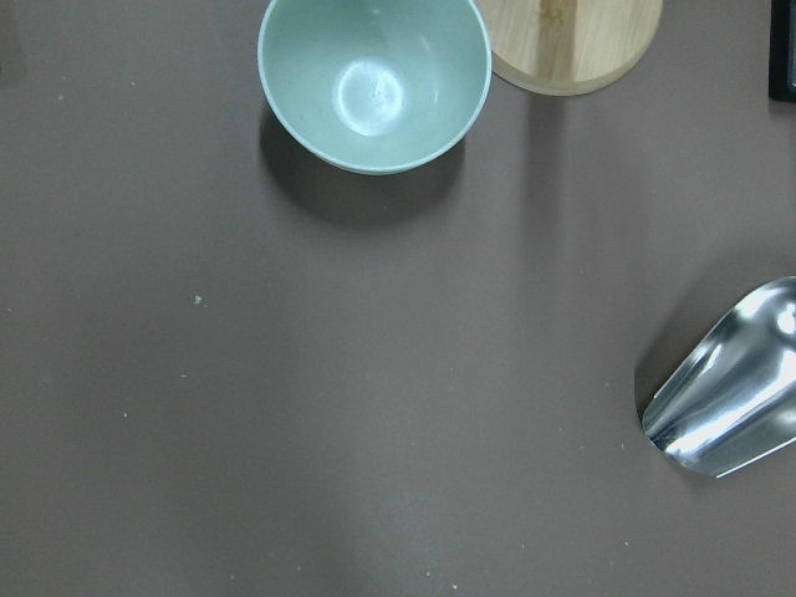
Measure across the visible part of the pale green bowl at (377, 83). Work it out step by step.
Actual size ~ 12.8 cm
Opposite edges: (264, 87), (488, 87)
Apparent size = 488 - 264 = 224 px
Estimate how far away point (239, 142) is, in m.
0.376
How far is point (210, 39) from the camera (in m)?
0.378
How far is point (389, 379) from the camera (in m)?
0.375
